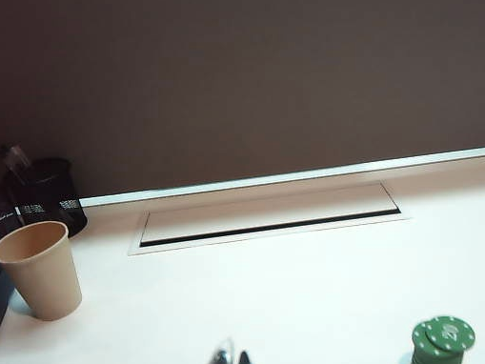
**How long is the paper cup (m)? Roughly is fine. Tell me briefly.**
Best guess, 0.11 meters.

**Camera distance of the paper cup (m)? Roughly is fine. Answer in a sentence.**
It's about 0.45 meters away.

